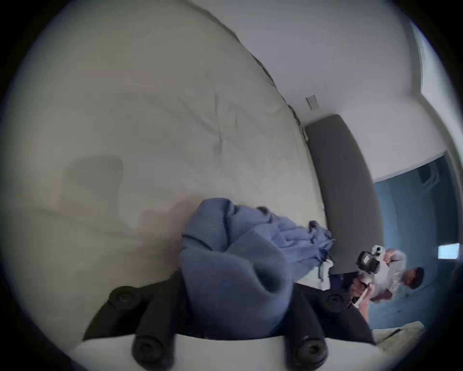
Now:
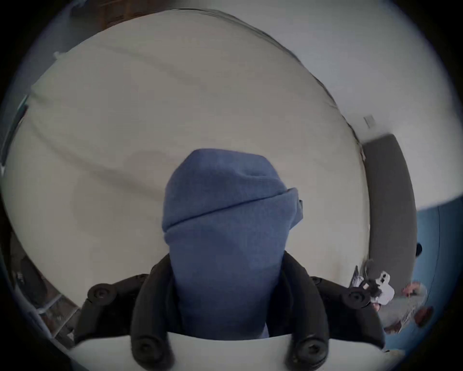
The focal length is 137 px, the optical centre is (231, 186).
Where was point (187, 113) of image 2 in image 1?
out of view
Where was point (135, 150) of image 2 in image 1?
out of view
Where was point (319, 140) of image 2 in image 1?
[242, 89]
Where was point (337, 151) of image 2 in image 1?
[273, 113]
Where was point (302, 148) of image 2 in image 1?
[201, 81]
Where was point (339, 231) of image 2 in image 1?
[292, 212]
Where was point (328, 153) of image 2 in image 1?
[258, 107]
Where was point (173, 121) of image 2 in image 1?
out of view
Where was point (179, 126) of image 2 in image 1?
out of view
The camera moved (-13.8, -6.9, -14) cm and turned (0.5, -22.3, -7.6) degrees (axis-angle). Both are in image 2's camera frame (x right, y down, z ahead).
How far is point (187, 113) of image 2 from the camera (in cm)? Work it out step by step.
In image 1: out of view, so can't triangulate
Estimated depth ≈ 18.9 cm
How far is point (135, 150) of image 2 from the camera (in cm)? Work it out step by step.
In image 1: out of view, so can't triangulate
Estimated depth ≈ 14.5 cm
